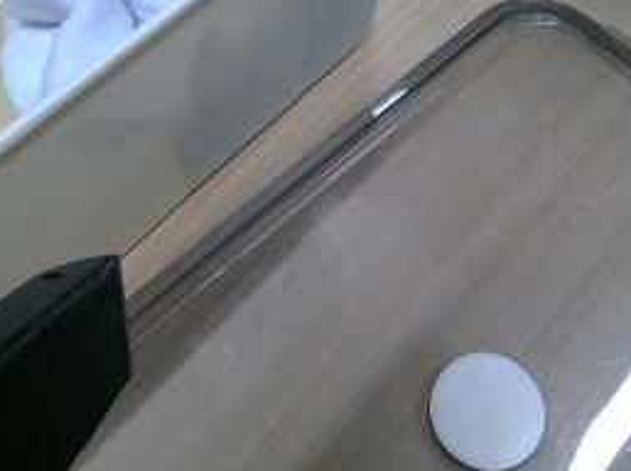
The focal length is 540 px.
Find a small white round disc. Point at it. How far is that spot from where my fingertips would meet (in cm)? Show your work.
Where the fingertips would meet: at (398, 284), depth ≈ 11.2 cm
Small white round disc: at (487, 398), depth ≈ 16.4 cm
Ahead = object depth - fingertip depth = 16.4 - 11.2 = 5.2 cm
Right of the fingertips ≈ 3.2 cm
Down from the fingertips ≈ 3.6 cm
Distance = √(ahead² + right² + down²) = √(5.2² + 3.2² + 3.6²) = 7.1 cm
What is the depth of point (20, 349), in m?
0.063
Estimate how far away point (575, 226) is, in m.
0.190
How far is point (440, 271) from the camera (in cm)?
18.3
